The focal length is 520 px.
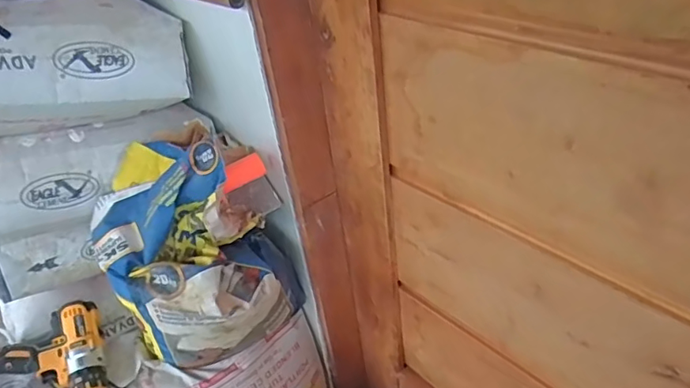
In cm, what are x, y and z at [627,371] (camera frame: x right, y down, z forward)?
(29.7, 18.7, 53.6)

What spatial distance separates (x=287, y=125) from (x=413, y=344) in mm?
441

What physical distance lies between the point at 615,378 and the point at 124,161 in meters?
0.676

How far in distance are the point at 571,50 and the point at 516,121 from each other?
88 millimetres

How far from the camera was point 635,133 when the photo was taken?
0.414 meters

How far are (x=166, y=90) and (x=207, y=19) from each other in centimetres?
12.1

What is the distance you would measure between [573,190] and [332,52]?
33.5cm

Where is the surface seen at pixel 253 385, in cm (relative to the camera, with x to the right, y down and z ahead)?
(-14.8, 30.9, 82.3)

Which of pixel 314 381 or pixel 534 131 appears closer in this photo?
pixel 534 131

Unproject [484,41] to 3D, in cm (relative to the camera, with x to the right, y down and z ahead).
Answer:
(12.9, -13.9, 48.9)

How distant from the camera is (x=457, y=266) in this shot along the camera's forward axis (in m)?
0.686

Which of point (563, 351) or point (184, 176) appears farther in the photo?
point (184, 176)

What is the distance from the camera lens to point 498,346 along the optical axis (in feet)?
2.291

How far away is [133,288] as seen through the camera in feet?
2.216

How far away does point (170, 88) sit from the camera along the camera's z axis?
0.746 m

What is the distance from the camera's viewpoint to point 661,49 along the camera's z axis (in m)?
0.374

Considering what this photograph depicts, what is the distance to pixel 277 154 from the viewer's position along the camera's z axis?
2.406ft

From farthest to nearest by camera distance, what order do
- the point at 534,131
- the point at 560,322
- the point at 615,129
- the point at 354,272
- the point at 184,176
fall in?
the point at 354,272 → the point at 184,176 → the point at 560,322 → the point at 534,131 → the point at 615,129

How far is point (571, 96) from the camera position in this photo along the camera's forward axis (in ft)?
1.454

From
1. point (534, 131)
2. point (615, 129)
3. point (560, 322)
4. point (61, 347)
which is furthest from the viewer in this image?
point (61, 347)

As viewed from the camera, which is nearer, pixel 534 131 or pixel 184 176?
pixel 534 131

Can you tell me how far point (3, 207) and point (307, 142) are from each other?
0.397 m

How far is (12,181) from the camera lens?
2.180 ft
